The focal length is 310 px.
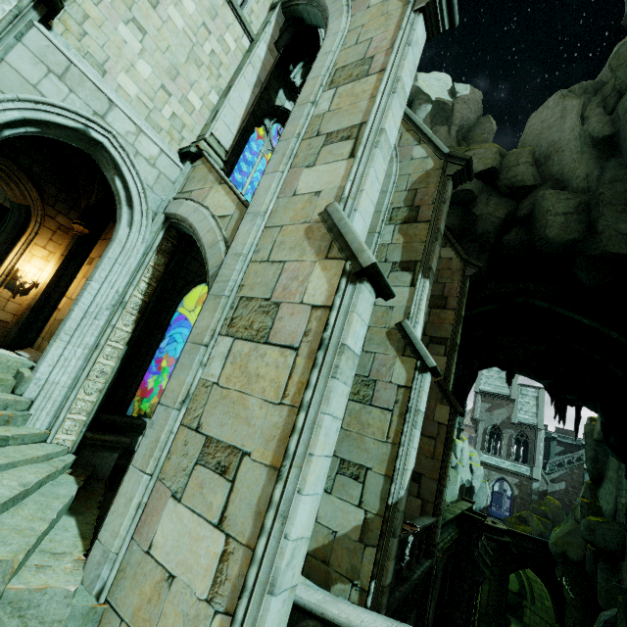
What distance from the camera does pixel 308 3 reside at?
9.21 m

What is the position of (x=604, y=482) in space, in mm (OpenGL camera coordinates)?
(22835, -13241, -24562)

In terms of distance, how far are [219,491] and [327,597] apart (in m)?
1.63

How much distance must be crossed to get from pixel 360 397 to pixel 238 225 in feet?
15.9

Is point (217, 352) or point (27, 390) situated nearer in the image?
point (217, 352)

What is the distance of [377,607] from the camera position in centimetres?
591

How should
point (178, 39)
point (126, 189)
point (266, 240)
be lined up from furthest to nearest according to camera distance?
point (178, 39)
point (126, 189)
point (266, 240)

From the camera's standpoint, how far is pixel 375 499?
659 centimetres

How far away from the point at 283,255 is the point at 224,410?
2.39 meters

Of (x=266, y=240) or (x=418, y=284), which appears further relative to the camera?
(x=418, y=284)

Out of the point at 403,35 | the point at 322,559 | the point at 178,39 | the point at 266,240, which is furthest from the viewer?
the point at 178,39

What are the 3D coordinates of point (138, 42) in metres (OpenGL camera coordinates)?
(-4.03, 6.25, -7.23)

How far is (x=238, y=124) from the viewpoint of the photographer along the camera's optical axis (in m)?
9.16

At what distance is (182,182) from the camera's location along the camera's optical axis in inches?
312

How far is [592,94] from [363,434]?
712 inches

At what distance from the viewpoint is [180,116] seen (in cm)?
822

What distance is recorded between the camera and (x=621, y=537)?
68.0 feet

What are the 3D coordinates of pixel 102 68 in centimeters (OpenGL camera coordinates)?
(-450, 524, -669)

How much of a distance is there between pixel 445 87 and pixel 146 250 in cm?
2105

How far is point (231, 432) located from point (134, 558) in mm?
1862

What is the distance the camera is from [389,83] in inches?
217

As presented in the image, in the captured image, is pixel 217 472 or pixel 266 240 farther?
pixel 266 240

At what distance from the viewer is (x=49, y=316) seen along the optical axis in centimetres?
1006
